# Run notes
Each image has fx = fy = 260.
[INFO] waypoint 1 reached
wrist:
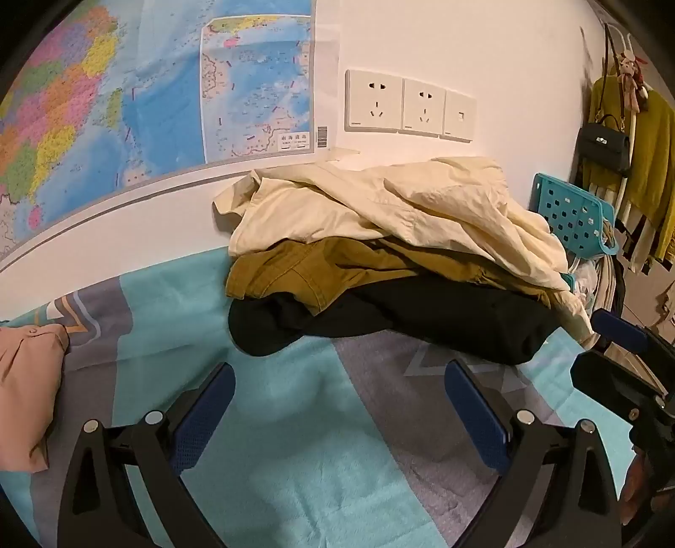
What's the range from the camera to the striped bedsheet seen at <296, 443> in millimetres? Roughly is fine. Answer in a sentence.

Looking through the camera, the striped bedsheet seen at <296, 443> is about 163 mm away.

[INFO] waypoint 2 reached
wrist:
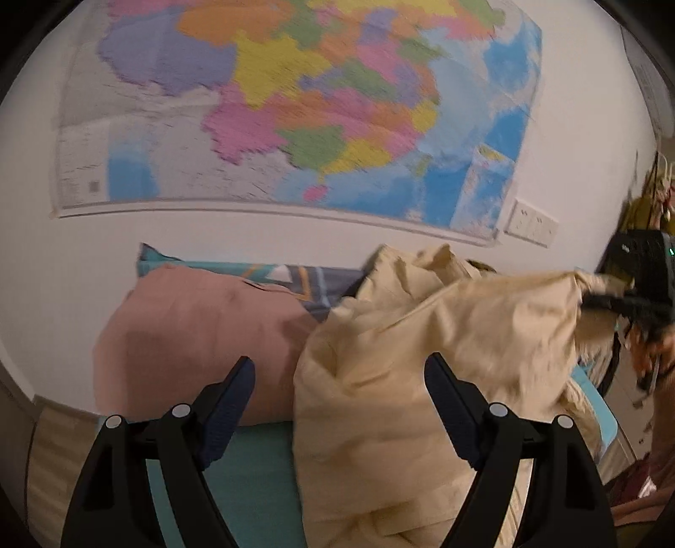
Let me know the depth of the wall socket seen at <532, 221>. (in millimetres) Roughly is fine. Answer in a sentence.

The wall socket seen at <532, 221> has a depth from the camera of 547 mm.

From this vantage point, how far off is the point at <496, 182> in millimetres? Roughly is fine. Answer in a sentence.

The estimated depth of the point at <496, 182> from the camera is 457 mm.

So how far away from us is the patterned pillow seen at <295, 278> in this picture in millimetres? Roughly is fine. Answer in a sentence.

Relative to the camera, the patterned pillow seen at <295, 278> sits at a depth of 454 mm.

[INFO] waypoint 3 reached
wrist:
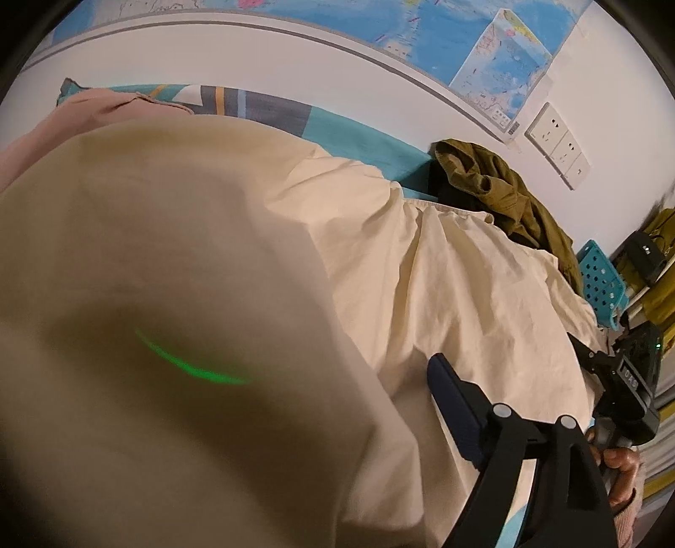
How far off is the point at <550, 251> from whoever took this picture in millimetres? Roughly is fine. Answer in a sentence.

The point at <550, 251> has a depth from the camera of 291 mm.

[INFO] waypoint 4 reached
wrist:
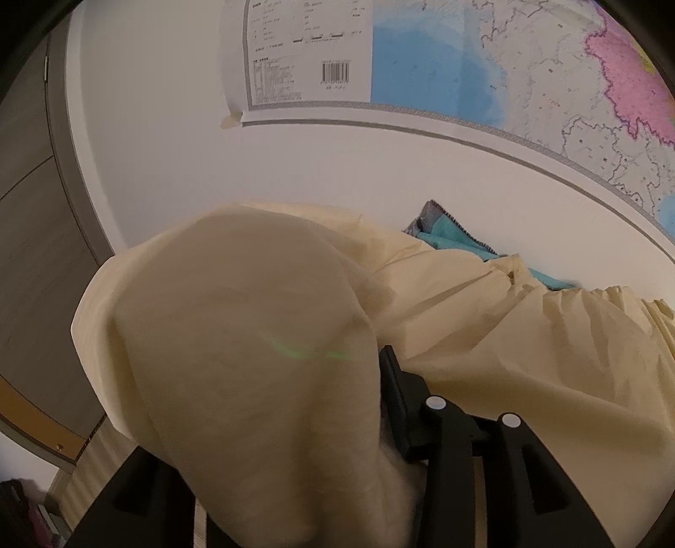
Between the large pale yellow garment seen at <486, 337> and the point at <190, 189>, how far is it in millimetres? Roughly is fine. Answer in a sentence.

The direct distance between the point at <190, 189> and the large pale yellow garment seen at <486, 337> works out to 452 mm.

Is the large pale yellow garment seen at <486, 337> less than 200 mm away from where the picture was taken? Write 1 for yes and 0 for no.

1

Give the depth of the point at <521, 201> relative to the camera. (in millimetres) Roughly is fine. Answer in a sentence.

Looking through the camera, the point at <521, 201> is about 180 mm away.

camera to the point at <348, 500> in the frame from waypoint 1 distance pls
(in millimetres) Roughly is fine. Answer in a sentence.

The camera is separated from the point at <348, 500> in the frame from waypoint 1 by 129 mm.

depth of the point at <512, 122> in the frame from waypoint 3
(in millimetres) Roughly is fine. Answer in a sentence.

Relative to the camera, the point at <512, 122> in the frame from waypoint 3 sits at a depth of 296 mm.

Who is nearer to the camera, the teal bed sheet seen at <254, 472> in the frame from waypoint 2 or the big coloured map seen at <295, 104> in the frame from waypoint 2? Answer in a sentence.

Checking the teal bed sheet seen at <254, 472> in the frame from waypoint 2 against the big coloured map seen at <295, 104> in the frame from waypoint 2, the one with less depth is the teal bed sheet.

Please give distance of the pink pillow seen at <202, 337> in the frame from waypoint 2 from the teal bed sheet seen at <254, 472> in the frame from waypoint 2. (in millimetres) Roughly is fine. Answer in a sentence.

The actual distance between the pink pillow seen at <202, 337> in the frame from waypoint 2 and the teal bed sheet seen at <254, 472> in the frame from waypoint 2 is close to 158 mm.

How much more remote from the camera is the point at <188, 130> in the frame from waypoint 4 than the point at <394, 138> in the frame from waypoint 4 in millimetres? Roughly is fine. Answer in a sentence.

The front-to-back separation from the point at <394, 138> in the frame from waypoint 4 back to the point at <188, 130> in the frame from waypoint 4 is 81 mm.

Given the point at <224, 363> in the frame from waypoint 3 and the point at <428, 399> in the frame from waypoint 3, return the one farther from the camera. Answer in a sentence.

Comparing the point at <428, 399> in the frame from waypoint 3 and the point at <224, 363> in the frame from waypoint 3, the more distant object is the point at <428, 399> in the frame from waypoint 3.

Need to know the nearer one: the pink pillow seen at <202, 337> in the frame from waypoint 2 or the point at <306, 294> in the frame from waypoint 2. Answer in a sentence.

Looking at the pink pillow seen at <202, 337> in the frame from waypoint 2 and the point at <306, 294> in the frame from waypoint 2, the camera sits closer to the pink pillow seen at <202, 337> in the frame from waypoint 2.

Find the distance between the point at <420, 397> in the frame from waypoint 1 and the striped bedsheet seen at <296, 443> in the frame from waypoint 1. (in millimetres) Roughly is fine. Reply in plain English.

Straight-line distance, the point at <420, 397> in the frame from waypoint 1 to the striped bedsheet seen at <296, 443> in the frame from waypoint 1: 107 mm.

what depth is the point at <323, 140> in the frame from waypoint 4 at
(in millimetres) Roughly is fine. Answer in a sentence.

From where the picture was taken, the point at <323, 140> in the frame from waypoint 4 is about 226 mm away.

